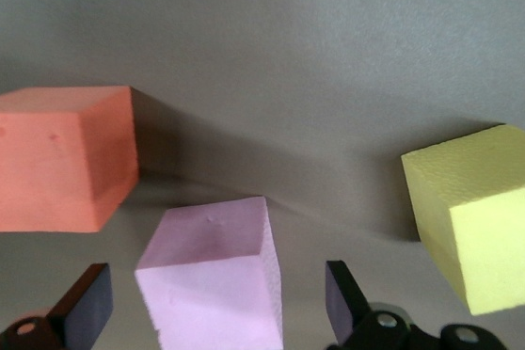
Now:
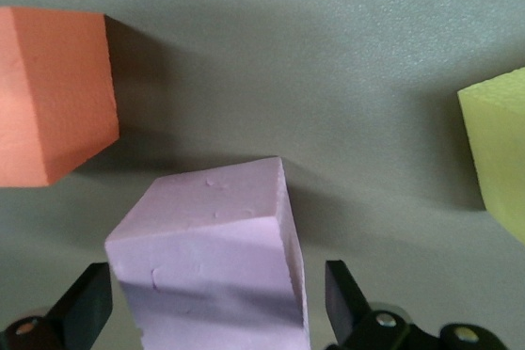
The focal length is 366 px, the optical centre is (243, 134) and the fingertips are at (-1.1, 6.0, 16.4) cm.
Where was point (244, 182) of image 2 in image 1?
[236, 220]
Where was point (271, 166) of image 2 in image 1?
[257, 206]
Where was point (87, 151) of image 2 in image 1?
[119, 198]
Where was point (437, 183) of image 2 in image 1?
[385, 221]
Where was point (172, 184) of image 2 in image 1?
[180, 218]
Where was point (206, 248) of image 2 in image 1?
[211, 274]
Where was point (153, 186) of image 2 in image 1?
[165, 218]
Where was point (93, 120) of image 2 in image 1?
[122, 173]
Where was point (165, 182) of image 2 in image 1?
[174, 215]
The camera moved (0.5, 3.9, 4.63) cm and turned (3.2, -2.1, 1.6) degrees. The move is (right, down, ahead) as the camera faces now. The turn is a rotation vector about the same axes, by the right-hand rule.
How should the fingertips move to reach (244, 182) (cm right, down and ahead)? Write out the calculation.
Same point in image 1: (236, 220)
Lens distortion: small
Corrected for the turn = (236, 220) rotated by (-3.2, 2.1, -1.6) degrees = (252, 242)
Parallax in y = 242 - 182 = 60 px
Pixels from centre = 242 - 134 = 108 px
Depth = (focal length * move down - pixels from centre * move ahead) / parallax = (366 * 3.9 - 108 * 4.63) / 60 = (1427.4 - 500.04) / 60 = 927.36 / 60 = 15.5 cm
Right of the camera = (x - centre x) * depth / focal length = (244 - 243) * 15.5 / 366 = 0.0 cm
Down from the camera = (y - centre y) * depth / focal length = (182 - 134) * 15.5 / 366 = 2.0 cm
From the fingertips = (right, down, depth) - fingertips = (0.0, 2.0, 15.5) - (-1.1, 6.0, 16.4) = (1.1, -4.0, -0.9) cm
Between the fingers? no
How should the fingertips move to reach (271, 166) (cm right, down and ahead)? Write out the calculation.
Same point in image 1: (257, 206)
Lens distortion: small
Corrected for the turn = (257, 206) rotated by (-3.2, 2.1, -1.6) degrees = (273, 227)
Parallax in y = 227 - 166 = 61 px
Pixels from centre = 227 - 134 = 93 px
Depth = (focal length * move down - pixels from centre * move ahead) / parallax = (366 * 3.9 - 93 * 4.63) / 61 = (1427.4 - 430.59) / 61 = 996.81 / 61 = 16.3 cm
Right of the camera = (x - centre x) * depth / focal length = (271 - 243) * 16.3 / 366 = 1.2 cm
Down from the camera = (y - centre y) * depth / focal length = (166 - 134) * 16.3 / 366 = 1.4 cm
From the fingertips = (right, down, depth) - fingertips = (1.2, 1.4, 16.3) - (-1.1, 6.0, 16.4) = (2.3, -4.6, -0.1) cm
Between the fingers? no
